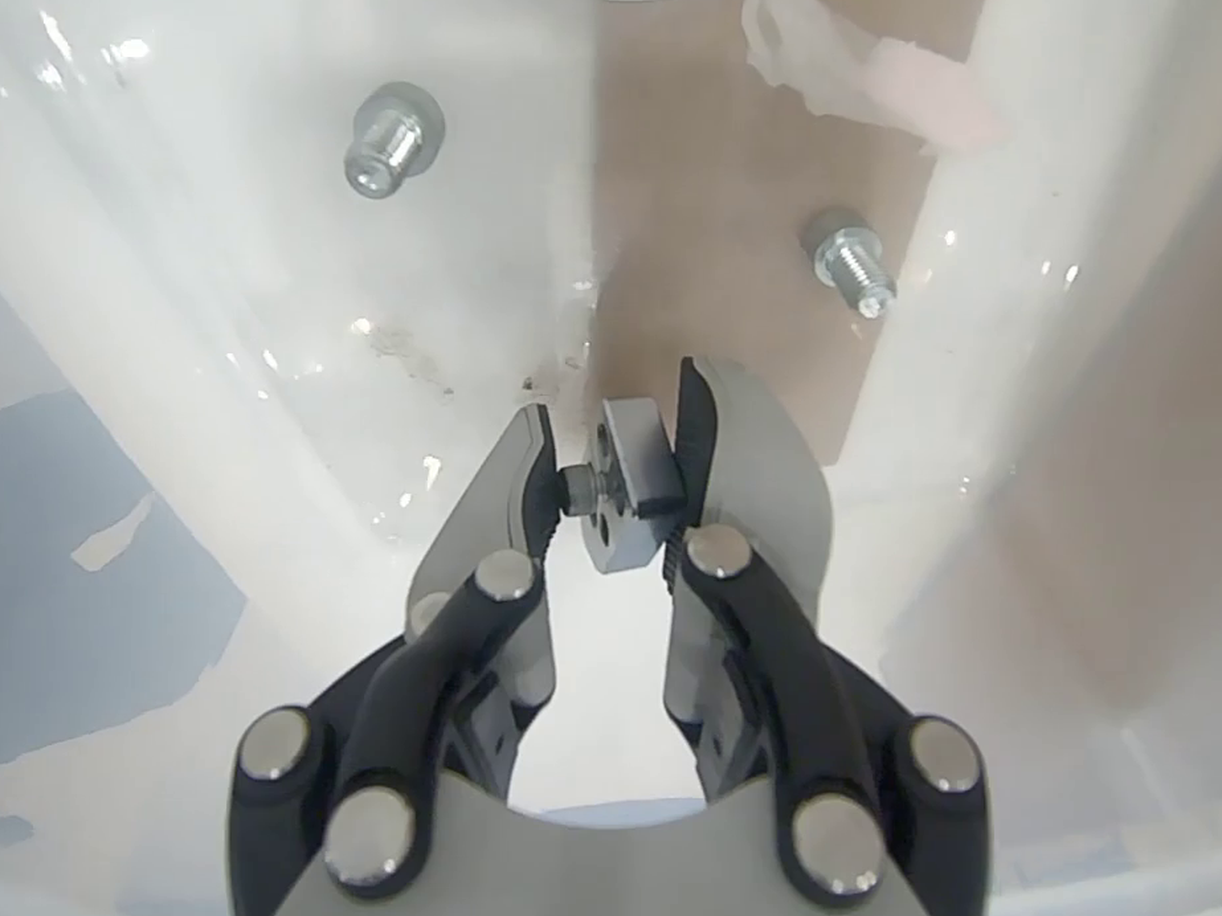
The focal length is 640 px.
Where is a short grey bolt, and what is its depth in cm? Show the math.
Pixel: (396, 125)
Edges: (348, 182), (432, 98)
Size in pixels = sqrt((432 - 348)^2 + (182 - 98)^2) = 119 px
Actual size: about 1.9 cm
Distance = focal length * actual size / size in pixels = 640 * 1.9 / 119 = 10.2 cm
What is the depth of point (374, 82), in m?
0.095
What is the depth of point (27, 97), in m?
0.090
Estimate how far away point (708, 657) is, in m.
0.085
